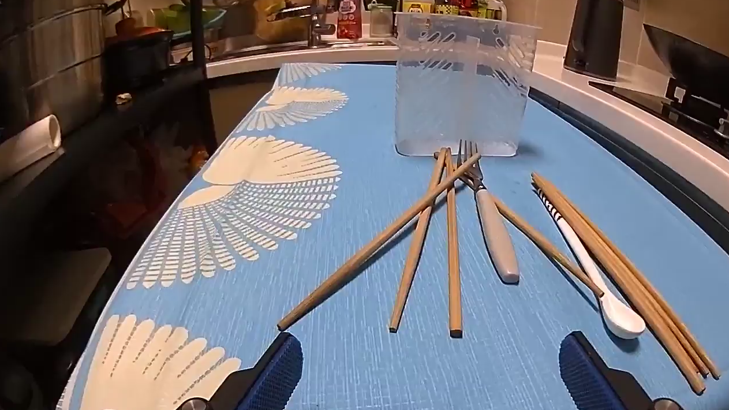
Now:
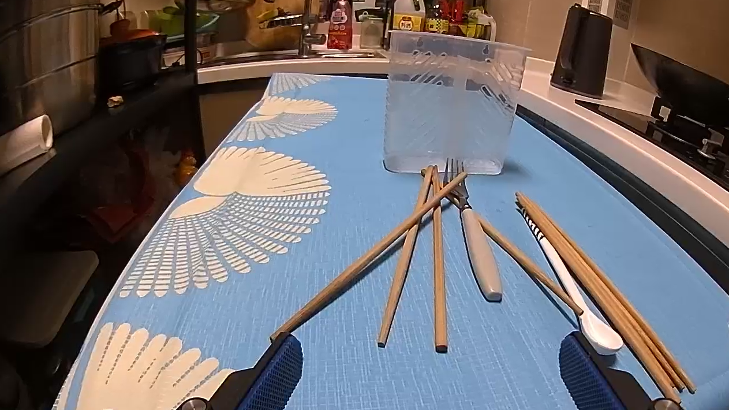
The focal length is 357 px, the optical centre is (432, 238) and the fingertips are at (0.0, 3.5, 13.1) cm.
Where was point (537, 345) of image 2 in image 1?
[555, 327]
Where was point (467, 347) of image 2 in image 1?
[482, 331]
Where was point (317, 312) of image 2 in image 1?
[325, 298]
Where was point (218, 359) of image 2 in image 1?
[224, 348]
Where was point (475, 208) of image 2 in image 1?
[490, 189]
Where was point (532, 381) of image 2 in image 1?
[550, 366]
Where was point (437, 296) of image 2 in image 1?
[452, 279]
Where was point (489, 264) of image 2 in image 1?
[505, 245]
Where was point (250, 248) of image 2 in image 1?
[258, 235]
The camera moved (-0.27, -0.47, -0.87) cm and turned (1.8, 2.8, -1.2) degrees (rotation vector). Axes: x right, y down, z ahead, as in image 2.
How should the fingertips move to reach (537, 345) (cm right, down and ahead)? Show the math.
In image 1: (555, 327)
Lens distortion: small
Without the rotation = (555, 327) rotated by (-1.8, -2.8, 1.2) degrees = (535, 340)
Parallax in y = 340 − 345 = -5 px, too small to triangulate
Estimated depth ≈ 19.7 cm
Right of the camera ≈ 6.2 cm
Down from the camera ≈ 6.3 cm
From the fingertips = (right, down, depth) − fingertips = (6.2, 6.3, 19.7) − (0.0, 3.5, 13.1) = (6.2, 2.8, 6.6) cm
Between the fingers? no
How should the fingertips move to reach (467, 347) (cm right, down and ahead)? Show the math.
In image 1: (482, 331)
Lens distortion: small
Without the rotation = (482, 331) rotated by (-1.8, -2.8, 1.2) degrees = (463, 343)
Parallax in x = 463 − 467 = -4 px, too small to triangulate
Estimated depth ≈ 19.1 cm
Right of the camera ≈ 1.9 cm
Down from the camera ≈ 6.1 cm
From the fingertips = (right, down, depth) − fingertips = (1.9, 6.1, 19.1) − (0.0, 3.5, 13.1) = (1.9, 2.6, 6.0) cm
Between the fingers? no
